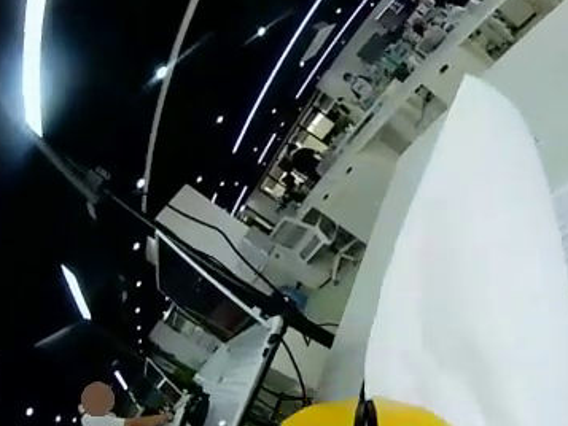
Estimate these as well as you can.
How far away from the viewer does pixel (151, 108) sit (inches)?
133.2 in
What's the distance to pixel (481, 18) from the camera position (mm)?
1761 mm
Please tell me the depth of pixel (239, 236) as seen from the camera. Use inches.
189.6 in
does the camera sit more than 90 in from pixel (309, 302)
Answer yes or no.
yes
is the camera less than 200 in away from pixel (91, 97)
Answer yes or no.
yes
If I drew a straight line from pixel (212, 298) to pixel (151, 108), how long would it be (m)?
3.379 m
